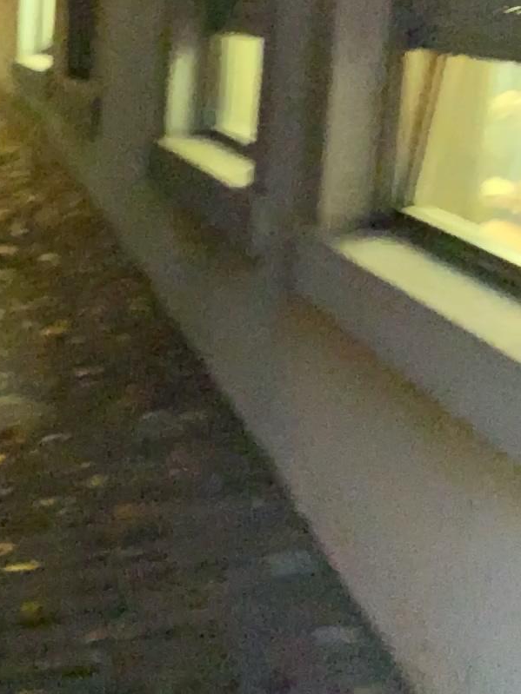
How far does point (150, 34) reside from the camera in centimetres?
410

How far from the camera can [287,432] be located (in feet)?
9.00

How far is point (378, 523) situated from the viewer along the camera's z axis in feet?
7.56

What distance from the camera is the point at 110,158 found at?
4.58 meters

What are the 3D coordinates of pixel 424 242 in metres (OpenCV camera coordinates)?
(0.30, -0.19, 2.60)

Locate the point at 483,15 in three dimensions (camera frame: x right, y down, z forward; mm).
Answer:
(343, -513, 2153)

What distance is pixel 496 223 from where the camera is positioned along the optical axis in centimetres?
213

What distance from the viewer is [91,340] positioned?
12.3 ft

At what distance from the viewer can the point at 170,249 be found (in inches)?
147

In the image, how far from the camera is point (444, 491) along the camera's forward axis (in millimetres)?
2067

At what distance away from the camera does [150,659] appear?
7.53 ft
